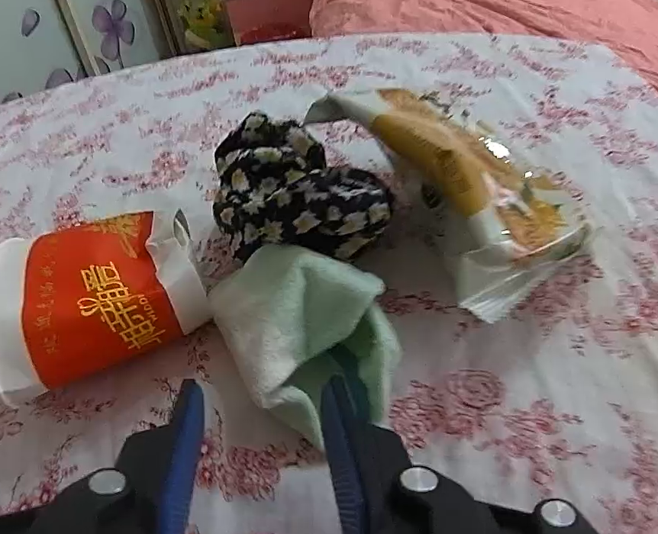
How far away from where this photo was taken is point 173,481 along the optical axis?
76 millimetres

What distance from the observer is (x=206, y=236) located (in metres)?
0.218

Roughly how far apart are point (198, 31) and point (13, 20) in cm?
110.6

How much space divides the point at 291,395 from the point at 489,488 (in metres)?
0.069

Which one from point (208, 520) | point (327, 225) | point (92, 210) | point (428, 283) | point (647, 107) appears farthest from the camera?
point (647, 107)

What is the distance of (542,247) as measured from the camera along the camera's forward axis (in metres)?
0.152

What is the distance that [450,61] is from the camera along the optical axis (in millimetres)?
337

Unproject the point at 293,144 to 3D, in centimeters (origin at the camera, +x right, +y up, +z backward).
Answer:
(-1.3, 4.6, -17.4)

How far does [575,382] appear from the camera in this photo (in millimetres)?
148

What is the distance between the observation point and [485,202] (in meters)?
0.148

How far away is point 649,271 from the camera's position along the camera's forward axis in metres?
0.178

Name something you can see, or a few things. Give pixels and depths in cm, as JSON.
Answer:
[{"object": "snack wrapper", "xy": [488, 196], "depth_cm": 15.1}]

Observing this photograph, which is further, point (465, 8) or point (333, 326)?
point (465, 8)

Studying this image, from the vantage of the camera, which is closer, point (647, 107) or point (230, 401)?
point (230, 401)

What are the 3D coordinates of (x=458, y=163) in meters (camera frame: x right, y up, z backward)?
(0.044, 0.035, -0.152)

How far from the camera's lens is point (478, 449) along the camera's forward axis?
0.449 ft

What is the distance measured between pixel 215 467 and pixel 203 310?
58 millimetres

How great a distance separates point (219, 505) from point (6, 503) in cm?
8.5
